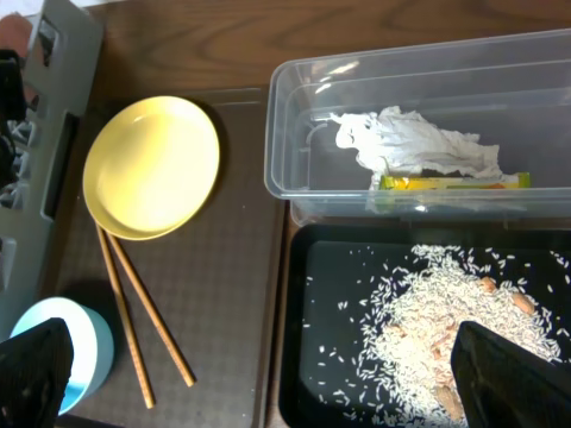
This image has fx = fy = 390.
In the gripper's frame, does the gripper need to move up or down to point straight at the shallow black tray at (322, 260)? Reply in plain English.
For pointing at the shallow black tray at (322, 260), the required vertical shift in the gripper frame is down.
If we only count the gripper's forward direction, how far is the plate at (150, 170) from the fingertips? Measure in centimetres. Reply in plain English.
The fingertips would draw level with the plate at (150, 170) after a forward move of 39.0 centimetres.
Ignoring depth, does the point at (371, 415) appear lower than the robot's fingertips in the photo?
Yes.
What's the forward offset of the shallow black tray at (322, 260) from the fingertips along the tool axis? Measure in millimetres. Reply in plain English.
Along where the gripper points, the separation between its tips and the shallow black tray at (322, 260) is 268 millimetres.
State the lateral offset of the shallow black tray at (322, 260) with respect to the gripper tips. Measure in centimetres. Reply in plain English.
Taken left-right from the claw, the shallow black tray at (322, 260) is located 6.6 centimetres right.
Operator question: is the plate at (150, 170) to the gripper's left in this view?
yes
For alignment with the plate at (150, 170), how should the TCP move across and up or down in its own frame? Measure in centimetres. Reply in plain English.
The alignment correction needed for the plate at (150, 170) in the end effector's frame is 13.7 centimetres left and 8.3 centimetres down.
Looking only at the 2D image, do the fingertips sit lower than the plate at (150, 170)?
Yes.
